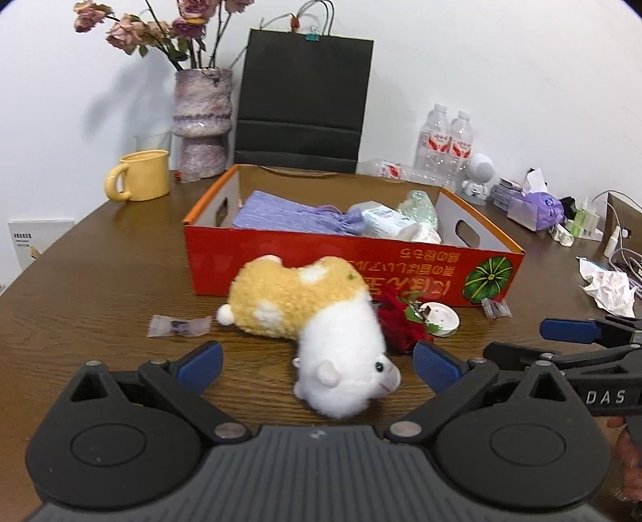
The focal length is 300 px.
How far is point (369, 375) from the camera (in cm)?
16.1
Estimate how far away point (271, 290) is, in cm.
20.5
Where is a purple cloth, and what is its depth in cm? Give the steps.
Position in the image: (264, 211)
Opposite edges: (240, 208), (363, 217)
Apparent size = √((363 - 240)² + (217 - 208)²) = 123 px
Real size ≈ 13.5 cm
Distance = focal length · real size / apparent size = 300 · 13.5 / 123 = 32.9 cm
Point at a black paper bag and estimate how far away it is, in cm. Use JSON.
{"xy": [301, 106], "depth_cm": 53.0}
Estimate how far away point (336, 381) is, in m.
0.15
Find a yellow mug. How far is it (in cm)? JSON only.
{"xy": [143, 171], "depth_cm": 43.5}
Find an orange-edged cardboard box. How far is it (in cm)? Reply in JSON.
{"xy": [478, 262], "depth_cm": 25.8}
